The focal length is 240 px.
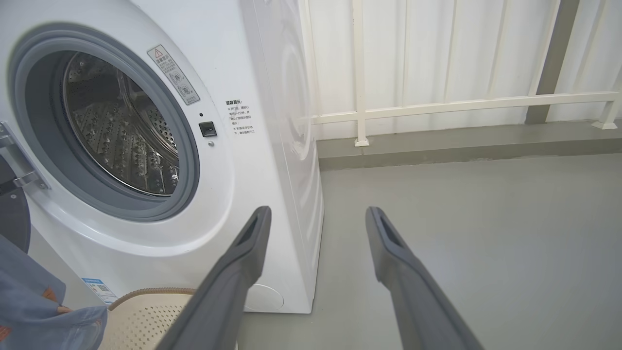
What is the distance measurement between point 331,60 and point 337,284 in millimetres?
903

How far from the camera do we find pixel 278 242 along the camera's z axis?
1.369 feet

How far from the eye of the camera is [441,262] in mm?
614

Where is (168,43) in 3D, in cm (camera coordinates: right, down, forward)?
(-17.1, -16.1, 29.1)

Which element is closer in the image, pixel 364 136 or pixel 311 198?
pixel 311 198

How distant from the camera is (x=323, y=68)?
1.086m

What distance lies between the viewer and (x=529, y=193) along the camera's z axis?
79.4 centimetres

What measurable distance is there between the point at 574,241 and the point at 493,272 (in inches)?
10.37

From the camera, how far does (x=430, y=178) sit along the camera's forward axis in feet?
3.199

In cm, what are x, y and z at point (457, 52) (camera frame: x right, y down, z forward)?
(62.0, -50.8, 98.0)

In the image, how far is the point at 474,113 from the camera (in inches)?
45.68

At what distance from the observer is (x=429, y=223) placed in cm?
74.5

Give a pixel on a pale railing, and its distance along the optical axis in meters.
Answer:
(437, 105), 1.058 meters

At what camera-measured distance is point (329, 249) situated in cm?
70.9

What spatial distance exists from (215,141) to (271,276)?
0.915ft

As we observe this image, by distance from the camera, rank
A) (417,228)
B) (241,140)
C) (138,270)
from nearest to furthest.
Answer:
(241,140)
(138,270)
(417,228)

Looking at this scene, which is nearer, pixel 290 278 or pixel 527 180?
pixel 290 278

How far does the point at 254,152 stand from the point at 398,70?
95.7cm
